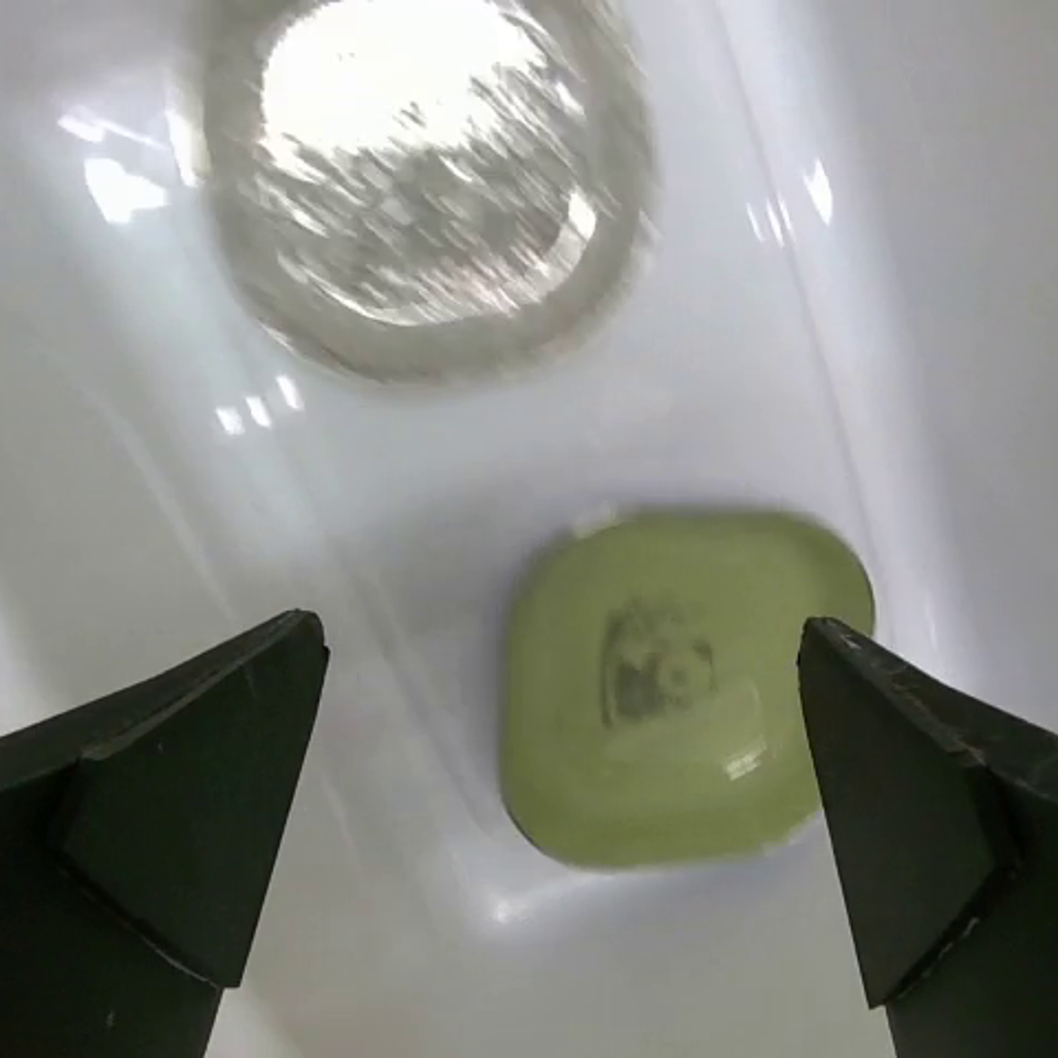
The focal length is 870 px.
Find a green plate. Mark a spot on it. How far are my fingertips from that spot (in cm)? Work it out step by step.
Where the fingertips would meet: at (556, 634), depth ≈ 14.9 cm
Green plate: at (655, 748), depth ≈ 35.9 cm
Forward = object depth - fingertip depth = 35.9 - 14.9 = 21.0 cm
Right of the fingertips ≈ 3.4 cm
Down from the fingertips ≈ 7.1 cm
Distance = √(forward² + right² + down²) = √(21.0² + 3.4² + 7.1²) = 22.4 cm
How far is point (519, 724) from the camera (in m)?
0.332
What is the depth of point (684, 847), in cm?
34.2
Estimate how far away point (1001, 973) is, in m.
0.076
